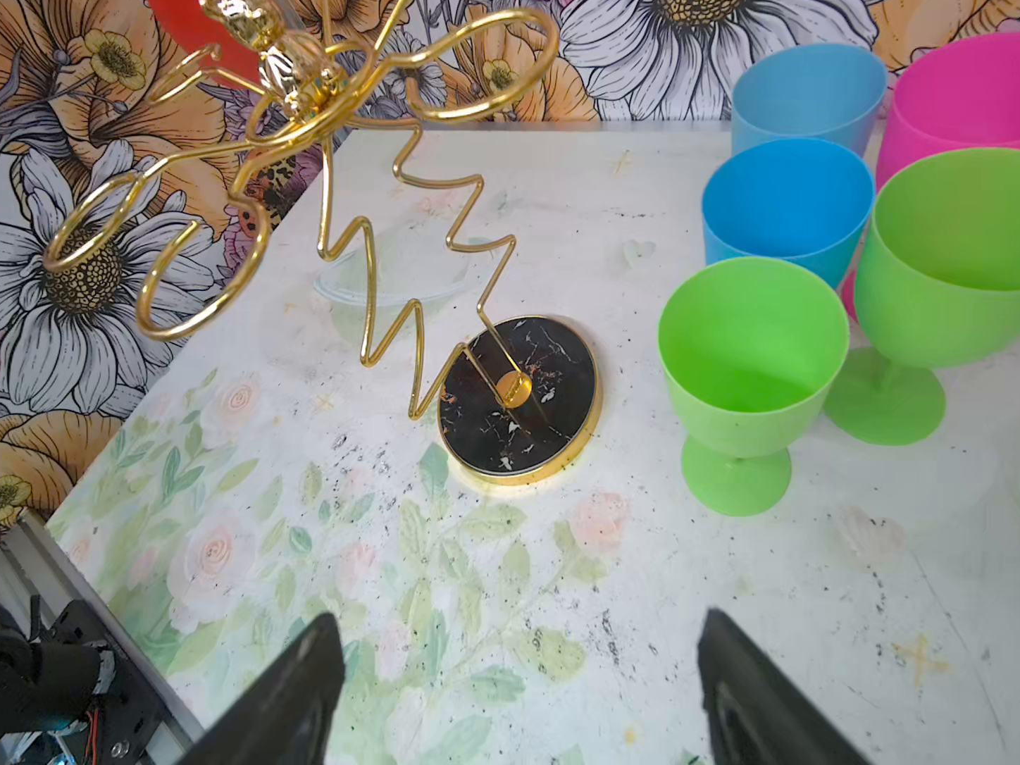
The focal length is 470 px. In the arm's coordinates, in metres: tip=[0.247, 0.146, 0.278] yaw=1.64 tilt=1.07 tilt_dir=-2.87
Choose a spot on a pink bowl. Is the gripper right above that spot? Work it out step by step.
Pink bowl: pixel (1004, 91)
Going straight down, the gripper lands at: (653, 675)
Gap right in the image ≈ 0.250 m
Gap up in the image ≈ 0.261 m
Image right, in the arm's axes = (cos(yaw), sin(yaw)) = (cos(1.64), sin(1.64)) = (-0.069, 0.998)
Image up, in the arm's axes = (-sin(yaw), cos(yaw)) = (-0.998, -0.069)
Move = gap right * image right + gap up * image up = 0.250 * (-0.069, 0.998) + 0.261 * (-0.998, -0.069) = (-0.278, 0.231) m
Target = tip + move = (0.247, 0.146) + (-0.278, 0.231) = (-0.031, 0.377) m
Length of the move = sqrt((-0.278)^2 + 0.231^2) = 0.361 m
Lined up (within 0.02 m)? 0.361 >= 0.02, so no
